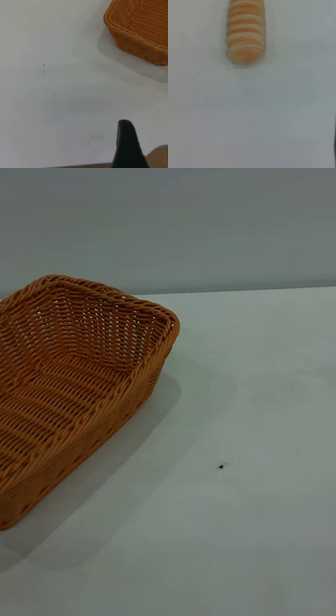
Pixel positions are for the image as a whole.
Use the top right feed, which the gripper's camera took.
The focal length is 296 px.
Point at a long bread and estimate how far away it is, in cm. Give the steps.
Pixel: (245, 26)
Edge pixels: (226, 26), (265, 26)
Size in pixels = 265 − 226 = 39 px
Actual size ≈ 6.4 cm
Distance from the camera = focal length × actual size / size in pixels = 296 × 6.4 / 39 = 48.6 cm
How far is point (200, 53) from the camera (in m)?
0.48
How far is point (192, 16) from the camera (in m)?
0.52
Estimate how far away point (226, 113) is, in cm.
43.4
